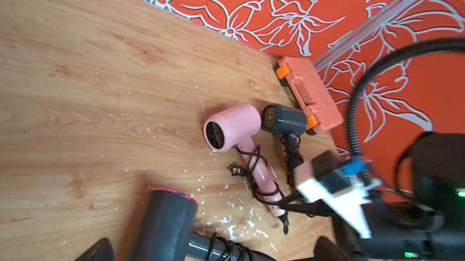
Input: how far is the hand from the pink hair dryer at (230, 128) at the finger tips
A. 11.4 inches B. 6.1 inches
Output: A
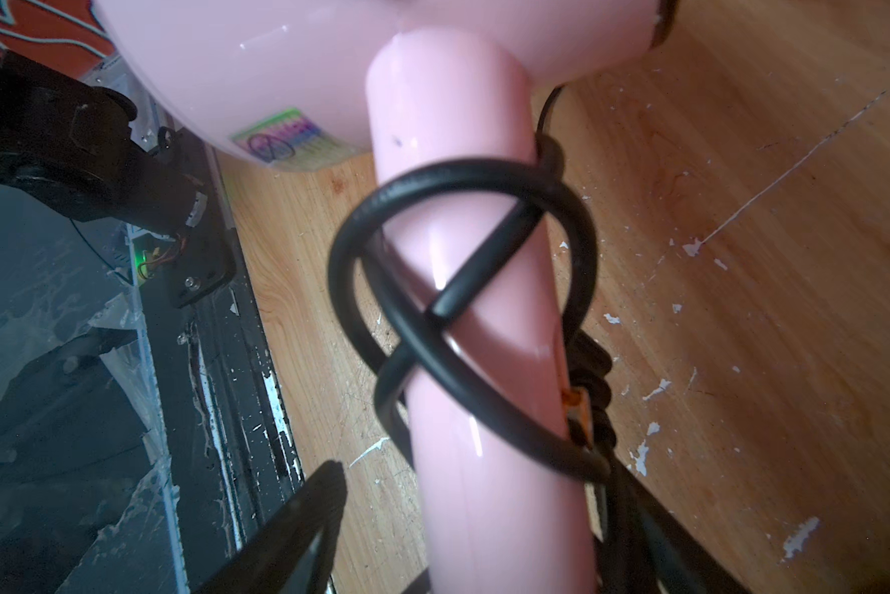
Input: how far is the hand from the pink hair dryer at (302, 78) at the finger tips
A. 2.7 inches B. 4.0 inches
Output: B
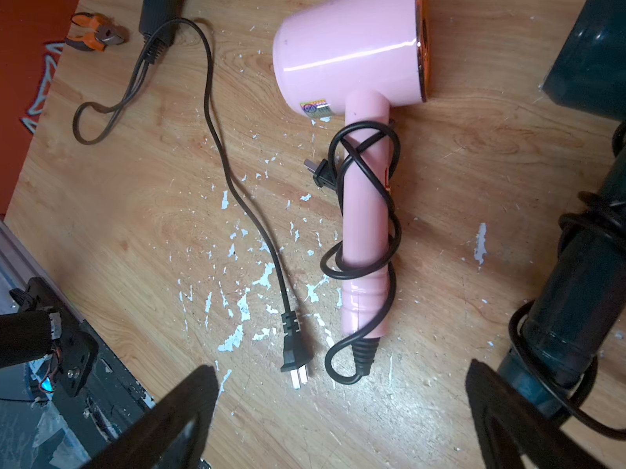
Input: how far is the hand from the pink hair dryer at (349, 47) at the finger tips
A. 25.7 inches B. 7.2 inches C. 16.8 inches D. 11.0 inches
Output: B
